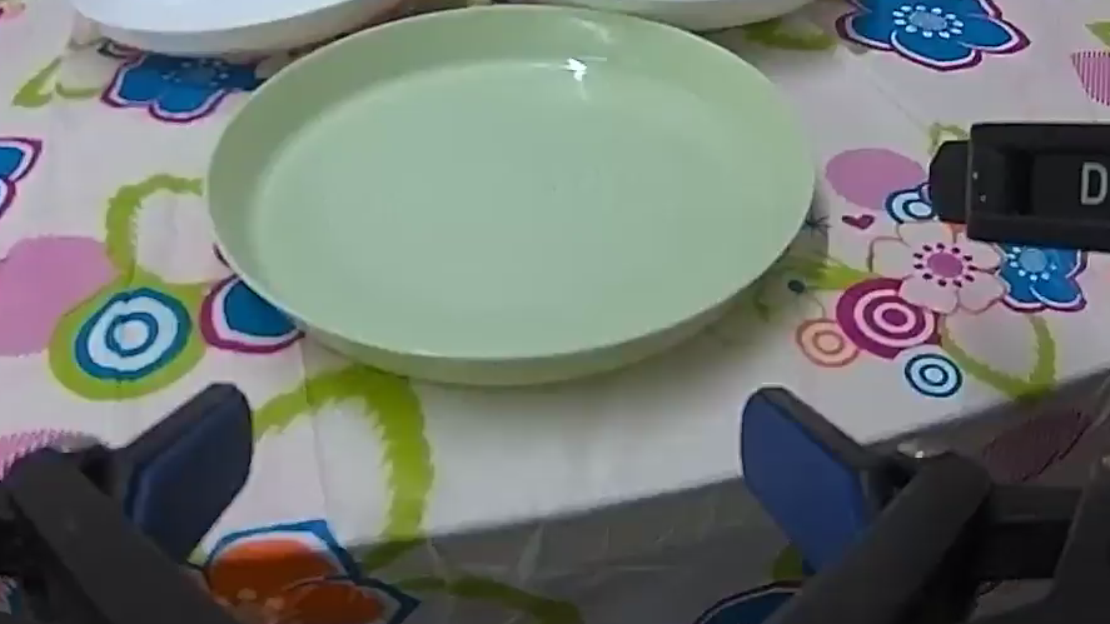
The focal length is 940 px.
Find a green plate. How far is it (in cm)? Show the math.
Position in the image: (514, 191)
Endpoints: (205, 195), (812, 195)
Size in the image = 812 − 205 = 607 px
Actual size ≈ 17.3 cm
Depth = focal length × actual size ÷ size in the image = 940 × 17.3 ÷ 607 = 26.8 cm
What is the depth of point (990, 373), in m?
0.213
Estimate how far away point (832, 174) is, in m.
0.288
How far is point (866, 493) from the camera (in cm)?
9.5
